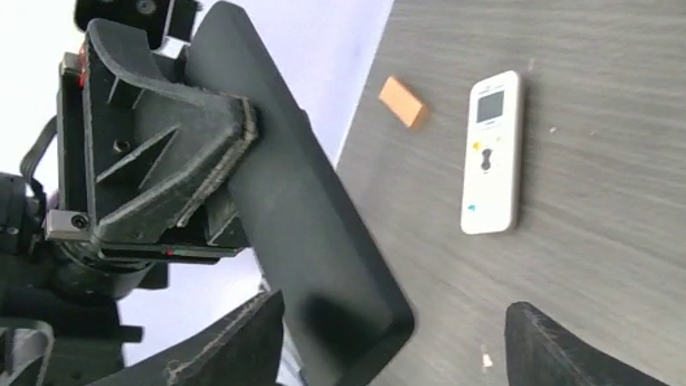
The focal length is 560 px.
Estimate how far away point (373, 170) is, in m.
0.617
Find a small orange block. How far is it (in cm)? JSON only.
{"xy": [402, 102], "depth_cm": 57.2}
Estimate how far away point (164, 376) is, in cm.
9.0
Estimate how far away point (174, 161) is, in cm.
19.4
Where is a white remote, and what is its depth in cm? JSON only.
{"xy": [494, 141], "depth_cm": 45.2}
